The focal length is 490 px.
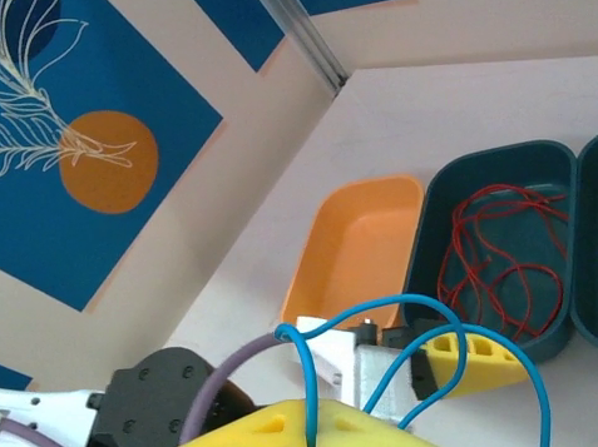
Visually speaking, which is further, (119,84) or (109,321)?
(109,321)

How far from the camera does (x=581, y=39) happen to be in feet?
2.124

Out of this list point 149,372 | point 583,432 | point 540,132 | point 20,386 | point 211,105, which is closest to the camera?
point 149,372

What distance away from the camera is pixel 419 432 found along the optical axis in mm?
489

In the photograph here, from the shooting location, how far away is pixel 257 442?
0.072m

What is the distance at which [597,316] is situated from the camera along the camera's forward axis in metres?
0.443

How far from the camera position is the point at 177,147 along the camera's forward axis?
850 millimetres

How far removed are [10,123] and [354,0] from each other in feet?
1.833

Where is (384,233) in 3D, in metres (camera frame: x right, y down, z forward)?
(0.117, 0.014, 0.673)

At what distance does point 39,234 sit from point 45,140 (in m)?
0.138

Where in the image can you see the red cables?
(495,249)

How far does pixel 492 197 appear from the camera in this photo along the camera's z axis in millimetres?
597

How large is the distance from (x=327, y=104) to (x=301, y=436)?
1010 mm

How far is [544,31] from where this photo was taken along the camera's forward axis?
2.201 feet

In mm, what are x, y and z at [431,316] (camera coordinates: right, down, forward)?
(146, 102, 534)

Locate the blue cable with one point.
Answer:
[310,390]

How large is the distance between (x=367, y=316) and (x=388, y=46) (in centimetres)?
51.1

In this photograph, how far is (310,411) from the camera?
0.080 meters

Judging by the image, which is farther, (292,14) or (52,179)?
(292,14)

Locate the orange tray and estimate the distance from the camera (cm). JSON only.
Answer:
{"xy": [345, 262], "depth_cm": 68.5}
